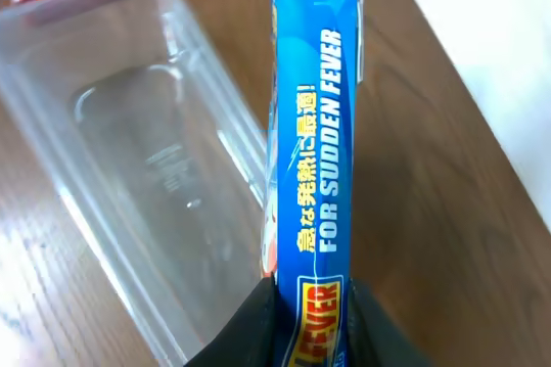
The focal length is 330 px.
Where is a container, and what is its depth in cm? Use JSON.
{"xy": [133, 117], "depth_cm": 31.8}
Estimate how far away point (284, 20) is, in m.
0.083
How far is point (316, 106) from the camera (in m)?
0.081
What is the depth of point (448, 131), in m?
0.418
